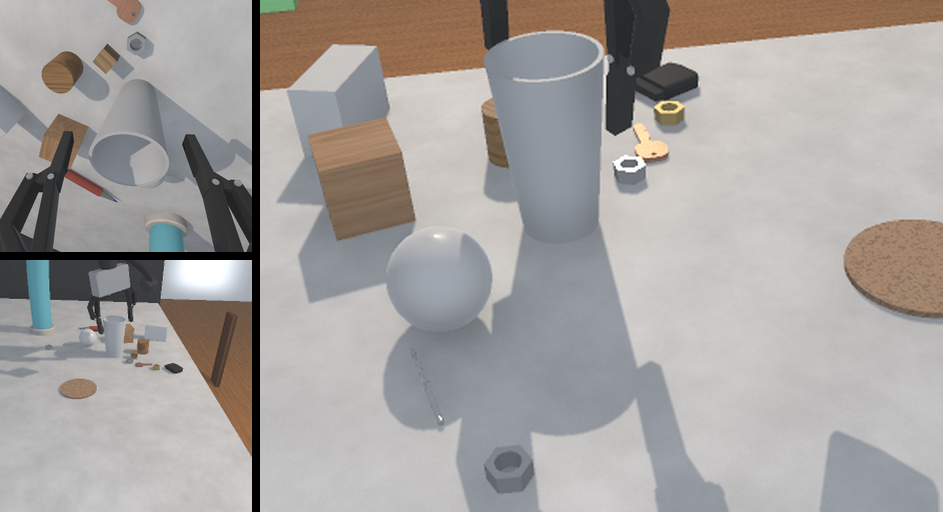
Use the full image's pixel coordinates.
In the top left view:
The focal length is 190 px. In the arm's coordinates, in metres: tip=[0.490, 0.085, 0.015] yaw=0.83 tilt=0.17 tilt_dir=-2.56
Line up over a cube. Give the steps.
Cube: pixel (106, 58)
Going straight down, the gripper lands at: (136, 92)
Error right in the picture ≈ -0.035 m
Error up in the picture ≈ 0.045 m
Picture right, in the arm's axes = (cos(yaw), sin(yaw)) = (cos(0.83), sin(0.83)) = (0.675, 0.738)
Picture up, in the arm's axes = (-sin(yaw), cos(yaw)) = (-0.738, 0.675)
Move = error right × picture right + error up × picture up = -0.035 × (0.675, 0.738) + 0.045 × (-0.738, 0.675) = (-0.057, 0.005) m
New position = tip + move = (0.490, 0.085) + (-0.057, 0.005) = (0.433, 0.090) m
Distance to move = √((-0.057)² + 0.005²) = 0.057 m
Lined up before moving (within 0.02 m)? 0.057 ≥ 0.02, so no
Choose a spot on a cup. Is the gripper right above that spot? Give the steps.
Cup: pixel (129, 150)
Going straight down, the gripper lands at: (136, 92)
Error right in the picture ≈ 0.002 m
Error up in the picture ≈ -0.035 m
Picture right, in the arm's axes = (cos(yaw), sin(yaw)) = (cos(0.83), sin(0.83)) = (0.675, 0.738)
Picture up, in the arm's axes = (-sin(yaw), cos(yaw)) = (-0.738, 0.675)
Move = error right × picture right + error up × picture up = 0.002 × (0.675, 0.738) + (-0.035) × (-0.738, 0.675) = (0.027, -0.022) m
New position = tip + move = (0.490, 0.085) + (0.027, -0.022) = (0.517, 0.063) m
Distance to move = √(0.027² + (-0.022)²) = 0.035 m
Lined up (within 0.02 m)? 0.035 ≥ 0.02, so no
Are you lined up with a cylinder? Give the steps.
Cylinder: pixel (62, 72)
Going straight down, the gripper lands at: (136, 92)
Error right in the picture ≈ -0.079 m
Error up in the picture ≈ 0.033 m
Picture right, in the arm's axes = (cos(yaw), sin(yaw)) = (cos(0.83), sin(0.83)) = (0.675, 0.738)
Picture up, in the arm's axes = (-sin(yaw), cos(yaw)) = (-0.738, 0.675)
Move = error right × picture right + error up × picture up = -0.079 × (0.675, 0.738) + 0.033 × (-0.738, 0.675) = (-0.078, -0.036) m
New position = tip + move = (0.490, 0.085) + (-0.078, -0.036) = (0.412, 0.049) m
Distance to move = √((-0.078)² + (-0.036)²) = 0.086 m
Lined up (within 0.02 m)? 0.086 ≥ 0.02, so no
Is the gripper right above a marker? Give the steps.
Marker: pixel (87, 184)
Going straight down, the gripper lands at: (136, 92)
Error right in the picture ≈ -0.074 m
Error up in the picture ≈ -0.207 m
Picture right, in the arm's axes = (cos(yaw), sin(yaw)) = (cos(0.83), sin(0.83)) = (0.675, 0.738)
Picture up, in the arm's axes = (-sin(yaw), cos(yaw)) = (-0.738, 0.675)
Move = error right × picture right + error up × picture up = -0.074 × (0.675, 0.738) + (-0.207) × (-0.738, 0.675) = (0.103, -0.194) m
New position = tip + move = (0.490, 0.085) + (0.103, -0.194) = (0.593, -0.109) m
Distance to move = √(0.103² + (-0.194)²) = 0.220 m
Lined up (within 0.02 m)? 0.220 ≥ 0.02, so no
